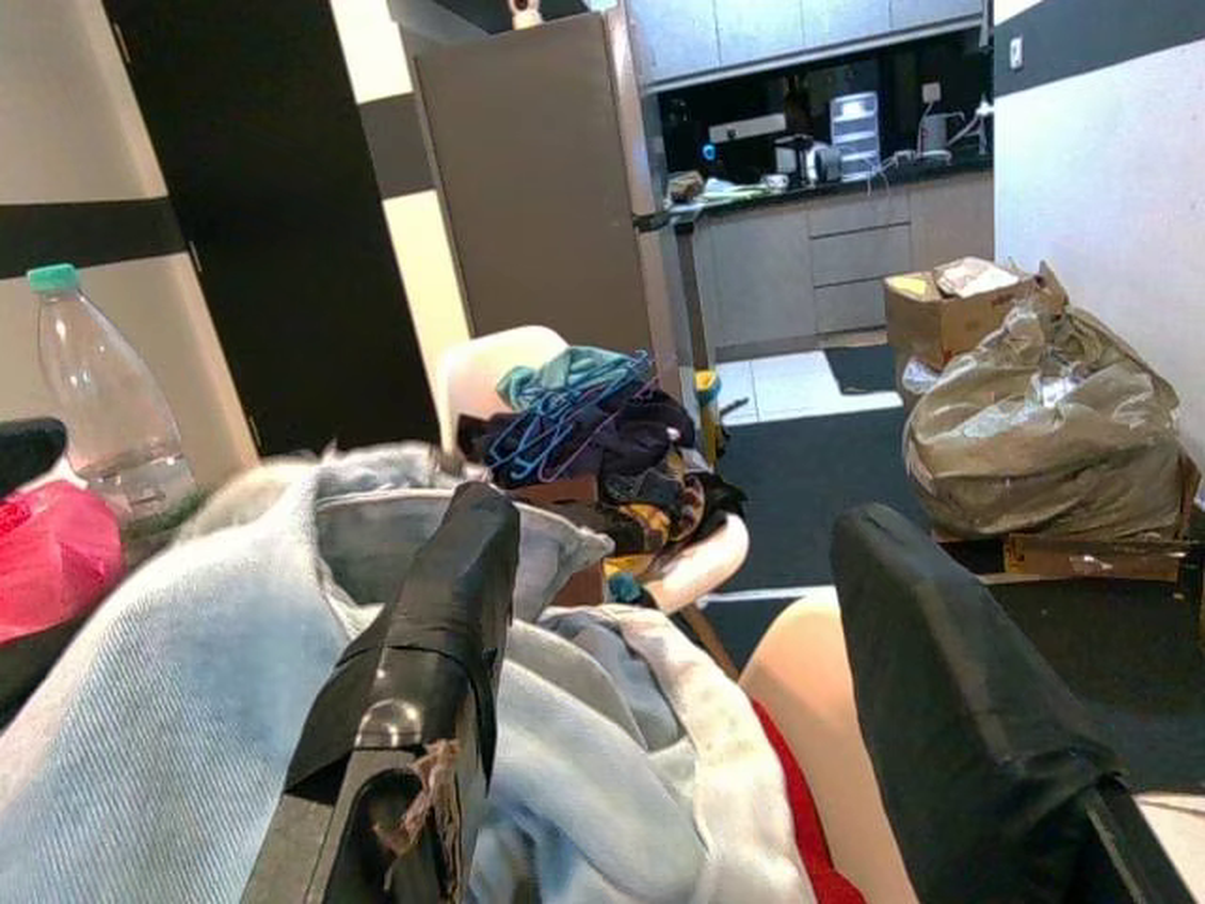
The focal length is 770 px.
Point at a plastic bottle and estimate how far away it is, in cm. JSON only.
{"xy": [123, 434], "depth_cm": 59.8}
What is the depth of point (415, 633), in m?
0.073
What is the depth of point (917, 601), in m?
0.079
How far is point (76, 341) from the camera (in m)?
0.591
